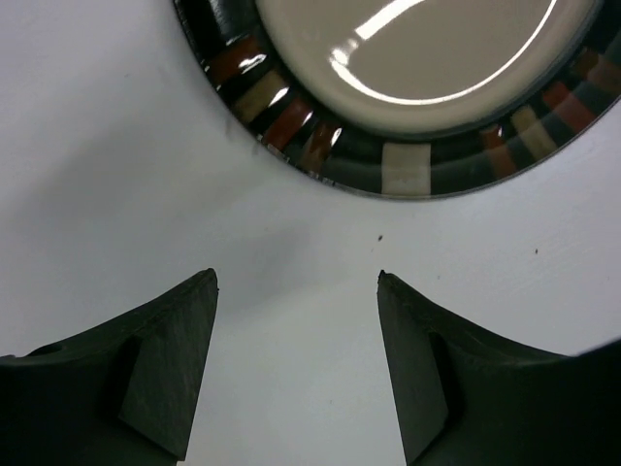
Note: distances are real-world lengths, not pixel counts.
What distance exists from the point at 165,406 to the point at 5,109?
182mm

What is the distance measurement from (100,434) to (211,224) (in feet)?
0.52

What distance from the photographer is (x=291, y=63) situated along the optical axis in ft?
0.58

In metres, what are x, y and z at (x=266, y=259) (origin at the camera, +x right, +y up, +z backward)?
(-0.029, -0.016, -0.233)

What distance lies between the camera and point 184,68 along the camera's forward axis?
0.18 meters

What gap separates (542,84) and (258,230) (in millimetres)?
165

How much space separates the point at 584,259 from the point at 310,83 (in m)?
0.21

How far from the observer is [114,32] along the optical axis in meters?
0.18

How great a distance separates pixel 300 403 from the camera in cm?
28.6

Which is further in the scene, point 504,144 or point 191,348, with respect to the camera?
point 504,144

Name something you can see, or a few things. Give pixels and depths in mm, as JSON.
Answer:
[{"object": "banded plate", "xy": [418, 58], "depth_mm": 181}]

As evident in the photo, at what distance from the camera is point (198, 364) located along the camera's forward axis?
0.416 ft

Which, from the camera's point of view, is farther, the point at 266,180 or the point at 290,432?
the point at 290,432

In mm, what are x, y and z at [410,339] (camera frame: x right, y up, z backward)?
(26, -29, -103)

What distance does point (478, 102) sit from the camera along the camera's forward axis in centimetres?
18.8

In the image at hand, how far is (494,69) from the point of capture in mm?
184

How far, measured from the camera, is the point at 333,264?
0.24 metres
